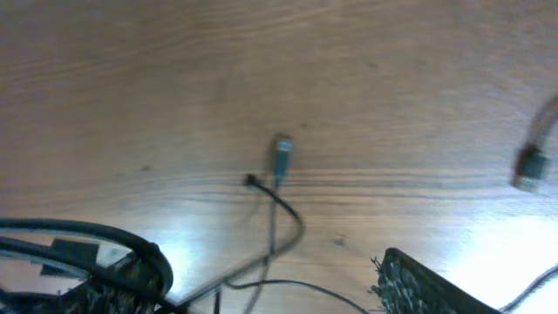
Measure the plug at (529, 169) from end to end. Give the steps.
Real size ~ 3.7 cm
Edge pixels: (524, 190), (536, 147)
Apparent size = sqrt((536 - 524)**2 + (190 - 147)**2) = 45 px
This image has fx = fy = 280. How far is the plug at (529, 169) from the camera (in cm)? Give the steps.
Distance = focal length * real size / apparent size = 280 * 3.7 / 45 = 23.0 cm
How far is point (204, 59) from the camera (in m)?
0.297
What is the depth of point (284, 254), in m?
0.312
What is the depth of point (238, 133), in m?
0.301
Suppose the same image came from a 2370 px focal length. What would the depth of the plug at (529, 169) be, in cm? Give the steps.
Distance = focal length * real size / apparent size = 2370 * 3.7 / 45 = 194.9 cm
